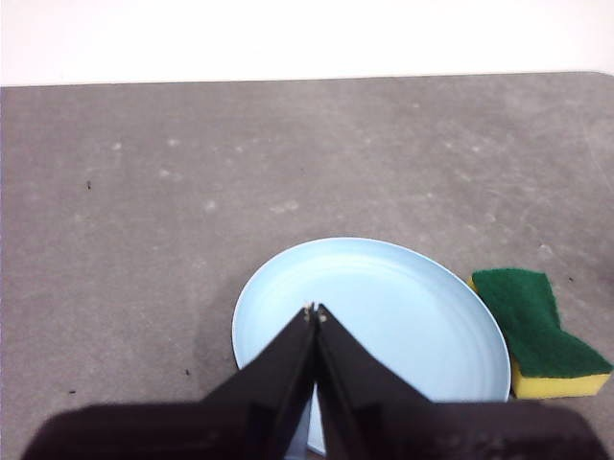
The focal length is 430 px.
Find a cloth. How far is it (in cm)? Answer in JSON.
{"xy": [532, 327], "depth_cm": 33.4}
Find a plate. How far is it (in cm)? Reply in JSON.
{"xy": [403, 317], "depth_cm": 36.1}
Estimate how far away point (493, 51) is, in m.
0.87
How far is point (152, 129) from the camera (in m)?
0.58
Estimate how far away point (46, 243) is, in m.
0.39
